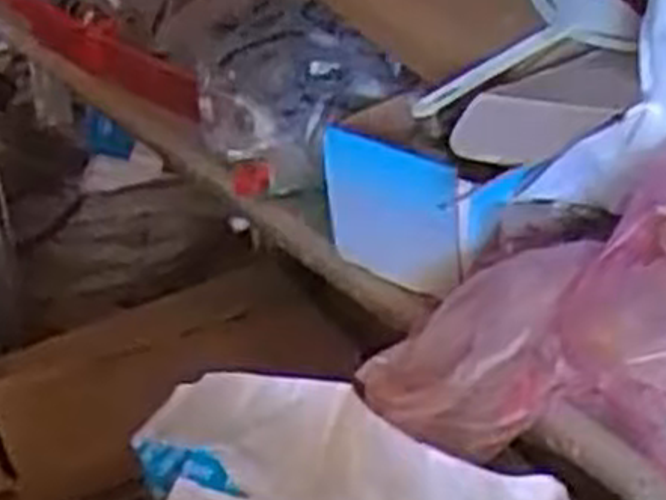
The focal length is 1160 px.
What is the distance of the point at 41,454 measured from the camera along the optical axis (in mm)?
1347

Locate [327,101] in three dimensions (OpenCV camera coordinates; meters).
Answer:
(-0.004, -0.112, 0.878)

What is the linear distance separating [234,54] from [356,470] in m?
0.423

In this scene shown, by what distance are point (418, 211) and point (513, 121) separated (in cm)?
13.9

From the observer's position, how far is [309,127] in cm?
89.1

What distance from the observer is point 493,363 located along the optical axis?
62.4 cm

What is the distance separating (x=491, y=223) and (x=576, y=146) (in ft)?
0.383

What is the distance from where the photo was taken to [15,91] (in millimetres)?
2380

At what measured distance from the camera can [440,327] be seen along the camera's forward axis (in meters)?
0.669

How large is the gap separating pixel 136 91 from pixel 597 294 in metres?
0.682

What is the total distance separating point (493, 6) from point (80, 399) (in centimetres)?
76.9

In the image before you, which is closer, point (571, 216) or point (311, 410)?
point (311, 410)

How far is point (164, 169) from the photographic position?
5.971 feet

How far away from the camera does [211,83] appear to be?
97.1 cm

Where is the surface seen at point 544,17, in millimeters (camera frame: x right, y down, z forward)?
(143, -158, 772)

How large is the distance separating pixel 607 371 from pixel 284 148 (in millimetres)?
410

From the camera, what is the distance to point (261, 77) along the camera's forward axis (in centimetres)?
91.0

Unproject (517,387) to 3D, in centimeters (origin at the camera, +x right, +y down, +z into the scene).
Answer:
(10.2, 7.6, 64.3)

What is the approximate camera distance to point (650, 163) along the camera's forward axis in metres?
0.673
